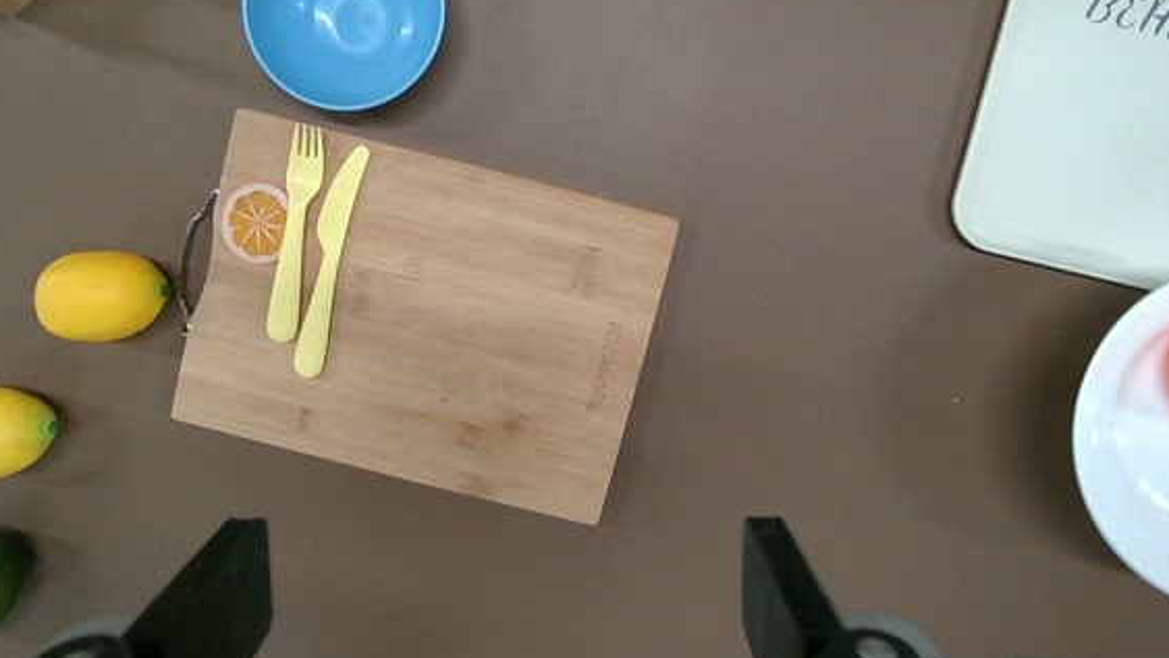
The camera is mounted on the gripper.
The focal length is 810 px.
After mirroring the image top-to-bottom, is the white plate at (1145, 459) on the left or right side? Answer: Right.
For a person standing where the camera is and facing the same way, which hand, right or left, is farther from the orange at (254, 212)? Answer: Right.
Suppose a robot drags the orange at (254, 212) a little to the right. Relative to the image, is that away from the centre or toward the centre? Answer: Toward the centre.
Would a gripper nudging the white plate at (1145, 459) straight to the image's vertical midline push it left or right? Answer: Left.
